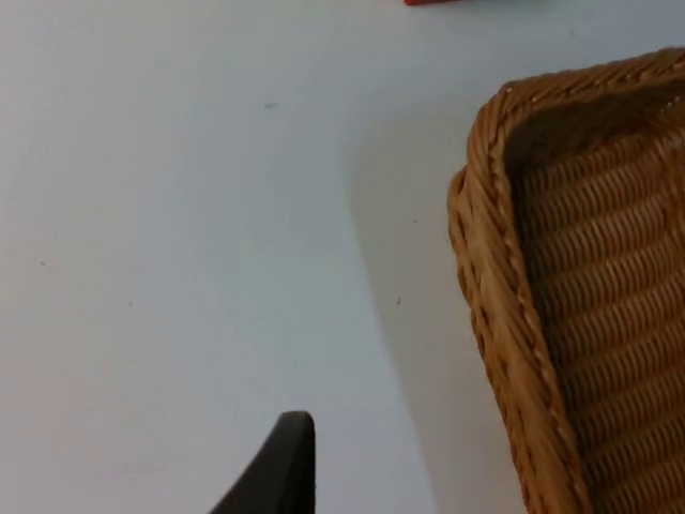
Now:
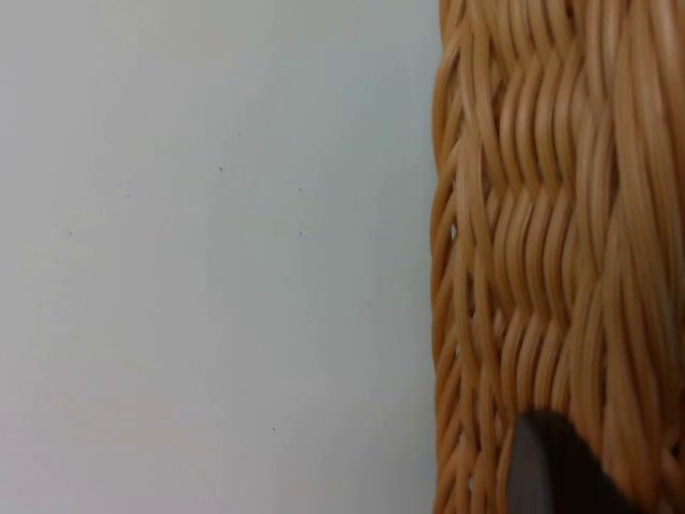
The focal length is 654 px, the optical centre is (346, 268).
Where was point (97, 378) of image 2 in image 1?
out of view
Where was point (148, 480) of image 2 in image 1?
out of view
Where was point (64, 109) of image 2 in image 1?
out of view
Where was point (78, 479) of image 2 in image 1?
out of view
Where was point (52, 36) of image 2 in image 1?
out of view
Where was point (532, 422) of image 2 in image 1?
on the gripper
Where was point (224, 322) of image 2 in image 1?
[66, 397]
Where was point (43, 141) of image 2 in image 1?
out of view
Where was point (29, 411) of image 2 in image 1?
out of view
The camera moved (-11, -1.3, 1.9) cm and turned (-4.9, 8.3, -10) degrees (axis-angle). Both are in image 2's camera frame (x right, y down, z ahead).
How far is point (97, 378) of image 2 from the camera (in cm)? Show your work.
Match in image 1: out of view, so can't triangulate
Depth by eye ≈ 20.6 cm
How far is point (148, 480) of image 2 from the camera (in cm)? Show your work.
Match in image 1: out of view, so can't triangulate
Depth by eye ≈ 21.5 cm
